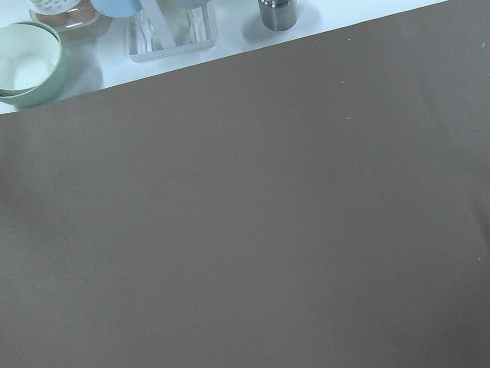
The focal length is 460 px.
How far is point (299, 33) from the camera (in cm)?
70.9
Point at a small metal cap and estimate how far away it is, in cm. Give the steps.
Pixel: (278, 4)
Edges: (259, 8), (296, 8)
Size in pixels = 296 − 259 = 37 px
True size ≈ 5.5 cm
Distance = focal length × true size ÷ size in pixels = 460 × 5.5 ÷ 37 = 68.4 cm
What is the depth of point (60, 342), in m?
0.483
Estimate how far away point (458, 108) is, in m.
0.537
